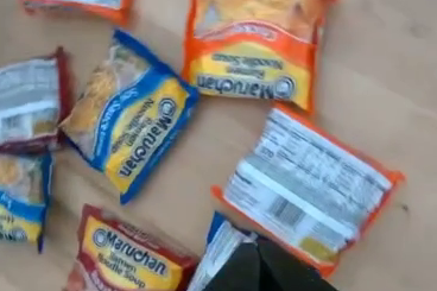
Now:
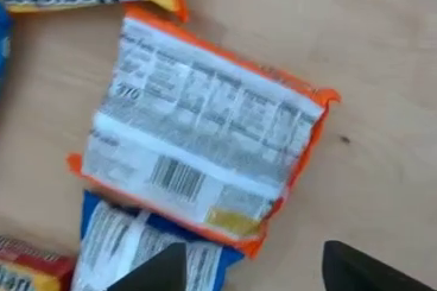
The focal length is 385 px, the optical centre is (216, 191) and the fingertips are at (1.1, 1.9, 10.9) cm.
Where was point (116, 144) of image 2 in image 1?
[251, 183]
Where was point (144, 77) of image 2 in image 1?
[278, 145]
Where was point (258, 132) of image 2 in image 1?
[346, 191]
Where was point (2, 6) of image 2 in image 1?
[197, 89]
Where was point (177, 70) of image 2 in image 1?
[300, 144]
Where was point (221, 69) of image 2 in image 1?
[329, 148]
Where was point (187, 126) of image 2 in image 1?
[300, 180]
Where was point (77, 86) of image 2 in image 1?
[229, 144]
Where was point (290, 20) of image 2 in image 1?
[378, 125]
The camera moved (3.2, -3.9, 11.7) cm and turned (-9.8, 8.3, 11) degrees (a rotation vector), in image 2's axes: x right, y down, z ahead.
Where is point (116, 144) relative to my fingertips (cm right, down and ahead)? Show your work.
Same point in image 1: (251, 183)
Lens distortion: small
With the camera's turn undone = (251, 183) rotated by (9.8, -8.3, -11) degrees = (187, 115)
Disparity in x = 187 − 116 = 71 px
Pixels from centre = 187 − 216 = -29 px
Depth = (focal length × move right − pixels from centre × move ahead) ÷ disparity = (385 × 3.2 − (-29) × 11.7) ÷ 71 = (1232 − (-339.3)) ÷ 71 = 1571.3 ÷ 71 = 22.1 cm
Right of the camera = (x − centre x) × depth ÷ focal length = (116 − 216) × 22.1 ÷ 385 = -5.7 cm
Down from the camera = (y − centre y) × depth ÷ focal length = (144 − 191) × 22.1 ÷ 385 = -2.7 cm
From the fingertips = (right, down, depth) − fingertips = (-5.7, -2.7, 22.1) − (1.1, 1.9, 10.9) = (-6.8, -4.6, 11.2) cm
Would the fingertips close on that exact spot? no
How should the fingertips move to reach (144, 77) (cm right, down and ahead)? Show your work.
Same point in image 1: (278, 145)
Lens distortion: small
With the camera's turn undone = (278, 145) rotated by (9.8, -8.3, -11) degrees = (207, 71)
Disparity in x = 207 − 144 = 63 px
Pixels from centre = 207 − 216 = -9 px
Depth = (focal length × move right − pixels from centre × move ahead) ÷ disparity = (385 × 3.2 − (-9) × 11.7) ÷ 63 = (1232 − (-105.3)) ÷ 63 = 1337.3 ÷ 63 = 21.2 cm
Right of the camera = (x − centre x) × depth ÷ focal length = (144 − 216) × 21.2 ÷ 385 = -4.0 cm
Down from the camera = (y − centre y) × depth ÷ focal length = (77 − 191) × 21.2 ÷ 385 = -6.3 cm
From the fingertips = (right, down, depth) − fingertips = (-4.0, -6.3, 21.2) − (1.1, 1.9, 10.9) = (-5.1, -8.2, 10.3) cm
Would the fingertips close on that exact spot? no
